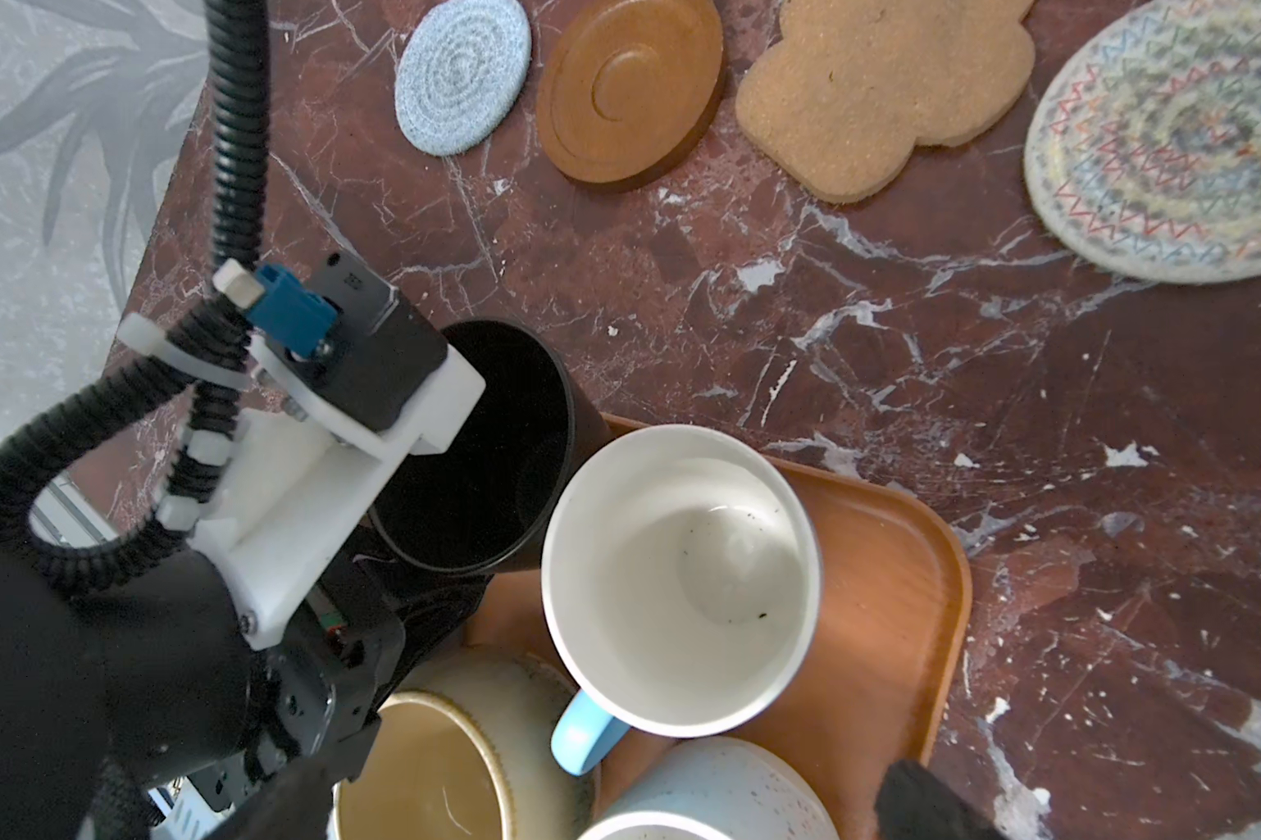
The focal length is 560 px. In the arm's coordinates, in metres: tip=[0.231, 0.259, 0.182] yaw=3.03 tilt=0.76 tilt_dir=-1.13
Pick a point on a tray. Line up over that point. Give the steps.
Tray: pixel (912, 569)
Going straight down, the gripper lands at: (703, 692)
Error right in the picture ≈ 0.062 m
Error up in the picture ≈ 0.032 m
Picture right, in the arm's axes = (cos(yaw), sin(yaw)) = (cos(3.03), sin(3.03)) = (-0.994, 0.111)
Picture up, in the arm's axes = (-sin(yaw), cos(yaw)) = (-0.111, -0.994)
Move = error right × picture right + error up × picture up = 0.062 × (-0.994, 0.111) + 0.032 × (-0.111, -0.994) = (-0.065, -0.025) m
Target = tip + move = (0.231, 0.259) + (-0.065, -0.025) = (0.166, 0.234) m
Distance to move = √((-0.065)² + (-0.025)²) = 0.070 m
Lined up to begin with (within 0.02 m)? 0.070 ≥ 0.02, so no
